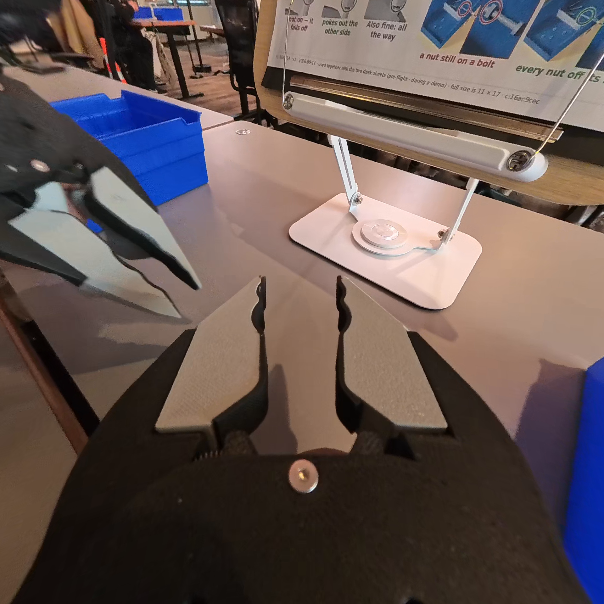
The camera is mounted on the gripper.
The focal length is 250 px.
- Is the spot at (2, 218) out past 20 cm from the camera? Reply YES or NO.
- NO
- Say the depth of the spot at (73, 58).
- about 161.8 cm
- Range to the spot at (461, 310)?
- about 27.3 cm
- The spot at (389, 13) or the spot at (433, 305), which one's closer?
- the spot at (389, 13)
